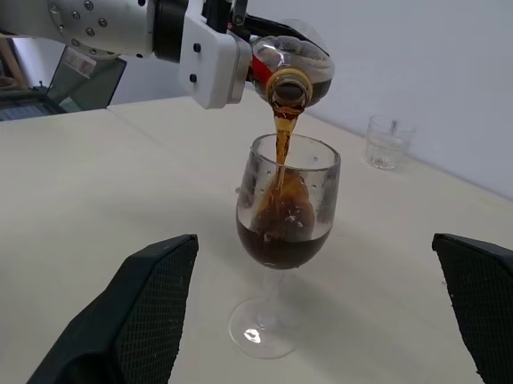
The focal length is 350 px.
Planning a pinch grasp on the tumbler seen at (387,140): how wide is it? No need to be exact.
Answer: about 3 inches
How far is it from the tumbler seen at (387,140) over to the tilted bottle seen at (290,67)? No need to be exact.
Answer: about 16 inches
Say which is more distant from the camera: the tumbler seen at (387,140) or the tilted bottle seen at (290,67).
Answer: the tumbler
